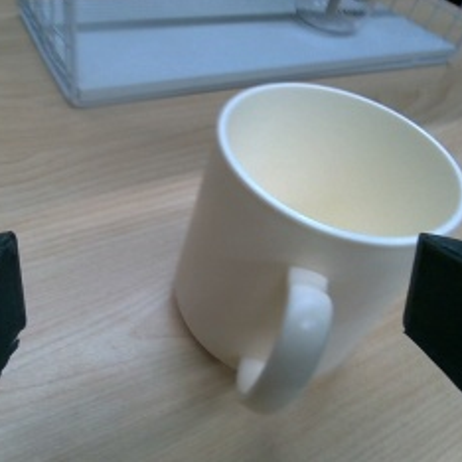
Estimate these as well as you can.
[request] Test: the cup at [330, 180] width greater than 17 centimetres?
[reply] No
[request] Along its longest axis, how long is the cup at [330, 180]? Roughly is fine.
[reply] ~12 centimetres
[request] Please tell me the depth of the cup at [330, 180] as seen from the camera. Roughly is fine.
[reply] ~19 centimetres
